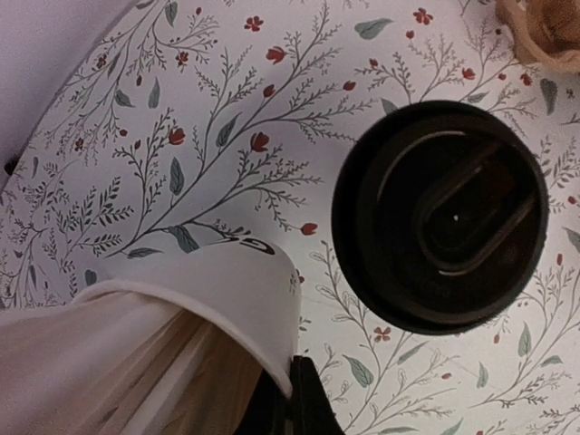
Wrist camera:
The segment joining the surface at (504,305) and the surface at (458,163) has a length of 6 centimeters.
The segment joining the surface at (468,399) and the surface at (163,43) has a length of 42 centimeters.
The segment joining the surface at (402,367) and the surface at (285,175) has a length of 17 centimeters.
